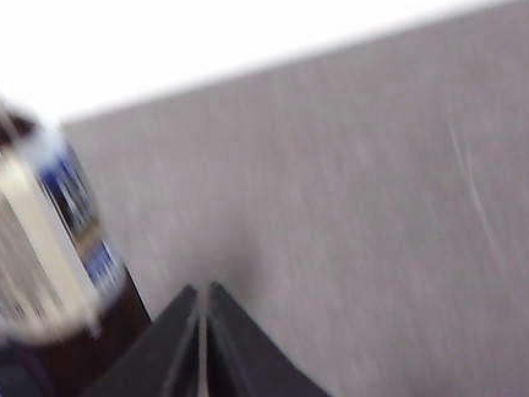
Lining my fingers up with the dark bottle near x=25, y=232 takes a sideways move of 6.8 cm to the left.
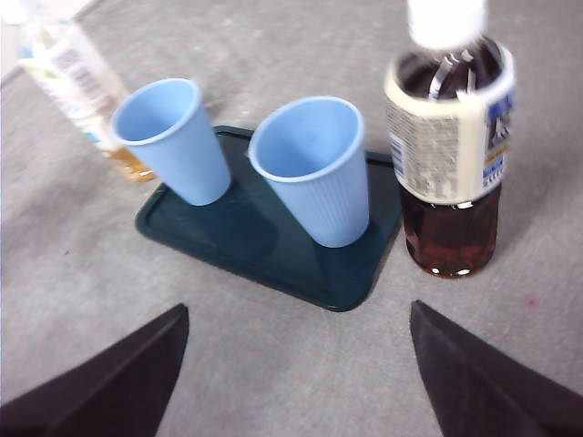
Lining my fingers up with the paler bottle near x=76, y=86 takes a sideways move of 19.9 cm to the left.
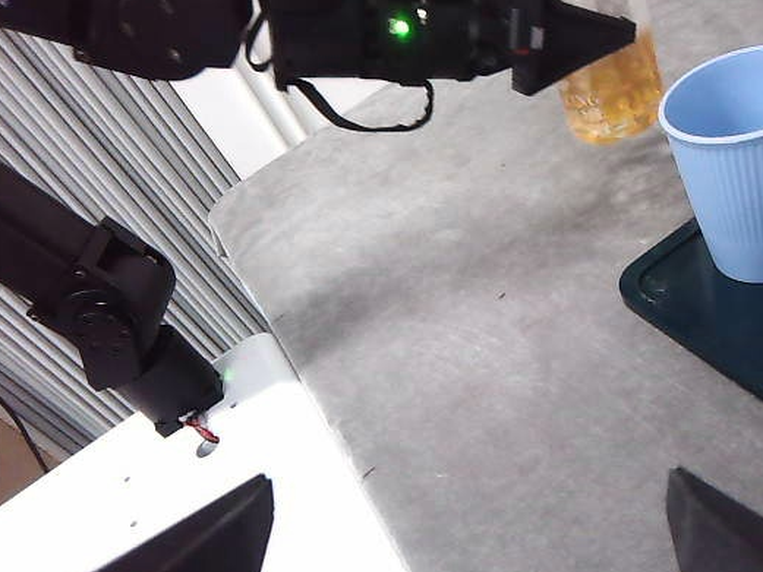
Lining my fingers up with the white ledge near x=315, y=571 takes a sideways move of 8.6 cm to the left.
